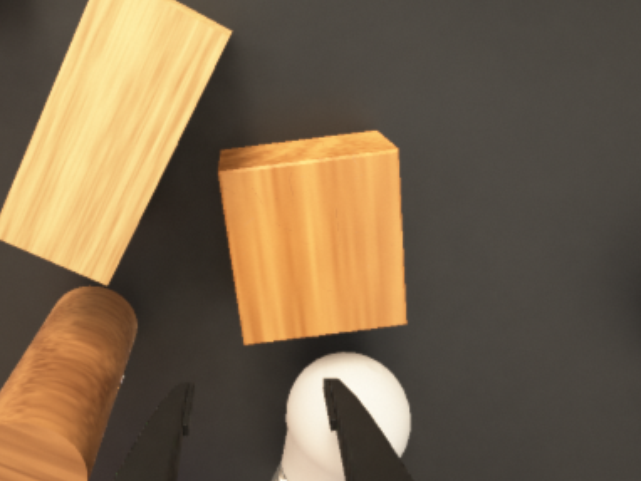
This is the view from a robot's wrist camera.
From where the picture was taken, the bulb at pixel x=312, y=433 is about 185 millimetres away.
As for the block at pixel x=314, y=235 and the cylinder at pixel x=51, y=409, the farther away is the block.
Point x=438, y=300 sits 215 millimetres from the camera.
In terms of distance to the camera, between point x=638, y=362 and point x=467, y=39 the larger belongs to point x=638, y=362.
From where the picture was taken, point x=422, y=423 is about 235 millimetres away.
